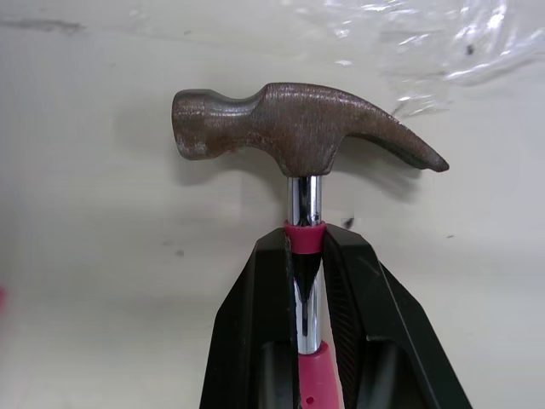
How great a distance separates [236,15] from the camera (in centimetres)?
9.6

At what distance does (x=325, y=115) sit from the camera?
0.085 metres

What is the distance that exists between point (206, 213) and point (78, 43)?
6.3 centimetres

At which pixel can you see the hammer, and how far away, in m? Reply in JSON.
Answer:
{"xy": [306, 128], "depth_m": 0.085}

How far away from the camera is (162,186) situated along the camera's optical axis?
0.346 ft

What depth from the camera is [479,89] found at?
0.329 ft

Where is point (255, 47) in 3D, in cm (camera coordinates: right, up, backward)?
(-0.6, 4.6, -9.8)

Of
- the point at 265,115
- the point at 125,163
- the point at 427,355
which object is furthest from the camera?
the point at 125,163

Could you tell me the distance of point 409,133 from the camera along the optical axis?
0.089 m

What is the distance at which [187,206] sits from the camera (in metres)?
0.107

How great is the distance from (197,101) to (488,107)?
3.40 inches

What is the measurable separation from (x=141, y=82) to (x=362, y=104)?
0.065 m

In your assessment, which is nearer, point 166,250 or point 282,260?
point 282,260

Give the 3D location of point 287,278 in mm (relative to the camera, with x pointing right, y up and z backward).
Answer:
(3, -16, -71)

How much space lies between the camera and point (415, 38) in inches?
3.85

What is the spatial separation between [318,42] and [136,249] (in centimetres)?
8.6

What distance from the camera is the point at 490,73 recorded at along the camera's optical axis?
0.326ft

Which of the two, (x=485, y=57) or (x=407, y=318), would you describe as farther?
(x=485, y=57)
